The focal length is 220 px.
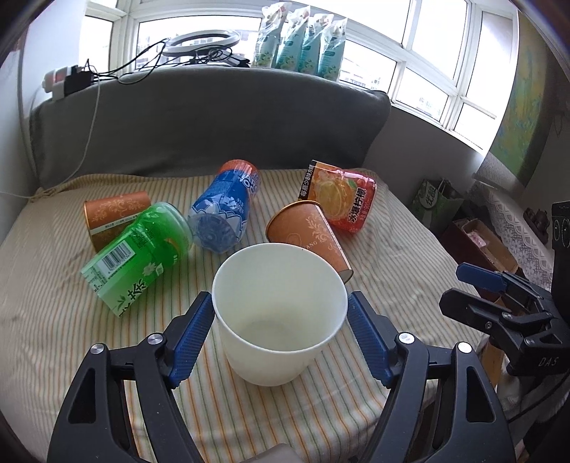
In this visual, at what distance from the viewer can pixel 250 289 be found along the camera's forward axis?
0.481ft

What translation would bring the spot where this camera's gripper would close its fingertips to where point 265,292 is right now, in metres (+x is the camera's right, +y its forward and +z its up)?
(-0.011, 0.024, -0.005)

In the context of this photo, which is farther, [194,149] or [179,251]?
[194,149]

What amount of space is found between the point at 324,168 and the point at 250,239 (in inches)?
5.29

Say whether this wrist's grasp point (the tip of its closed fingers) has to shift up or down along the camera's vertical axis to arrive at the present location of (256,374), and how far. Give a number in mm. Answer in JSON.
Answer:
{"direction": "down", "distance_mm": 56}

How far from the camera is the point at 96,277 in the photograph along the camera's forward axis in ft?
0.43

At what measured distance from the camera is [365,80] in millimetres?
1030

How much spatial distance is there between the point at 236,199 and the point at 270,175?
18.5cm

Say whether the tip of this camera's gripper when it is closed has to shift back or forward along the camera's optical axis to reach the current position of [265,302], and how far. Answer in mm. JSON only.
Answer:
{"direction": "forward", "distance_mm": 29}

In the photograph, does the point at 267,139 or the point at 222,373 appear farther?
the point at 267,139

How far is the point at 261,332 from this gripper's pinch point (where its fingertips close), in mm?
58

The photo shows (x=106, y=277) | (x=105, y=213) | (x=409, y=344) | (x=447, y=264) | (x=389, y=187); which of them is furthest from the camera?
(x=389, y=187)

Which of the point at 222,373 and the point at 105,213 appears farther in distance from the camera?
the point at 105,213

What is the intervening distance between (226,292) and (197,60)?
0.47 meters

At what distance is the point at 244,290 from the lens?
143 millimetres

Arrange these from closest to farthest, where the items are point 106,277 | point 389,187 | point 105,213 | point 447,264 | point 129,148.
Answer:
point 106,277
point 105,213
point 447,264
point 129,148
point 389,187

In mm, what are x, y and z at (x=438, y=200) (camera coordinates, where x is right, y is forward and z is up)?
(510, 572, 118)

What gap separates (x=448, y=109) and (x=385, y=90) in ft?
2.35

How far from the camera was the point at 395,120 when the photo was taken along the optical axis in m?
0.44

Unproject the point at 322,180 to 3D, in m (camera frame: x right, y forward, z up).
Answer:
(0.054, 0.273, 0.072)

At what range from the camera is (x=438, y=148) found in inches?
21.25

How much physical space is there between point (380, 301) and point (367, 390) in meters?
0.11

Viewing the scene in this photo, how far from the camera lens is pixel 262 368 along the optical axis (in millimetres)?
109

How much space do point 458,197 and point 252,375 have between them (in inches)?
36.00

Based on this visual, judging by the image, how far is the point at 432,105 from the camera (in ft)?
3.90

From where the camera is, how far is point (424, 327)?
20.8 cm

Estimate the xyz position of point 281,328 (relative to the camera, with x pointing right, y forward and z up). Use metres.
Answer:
(0.001, 0.172, -0.077)
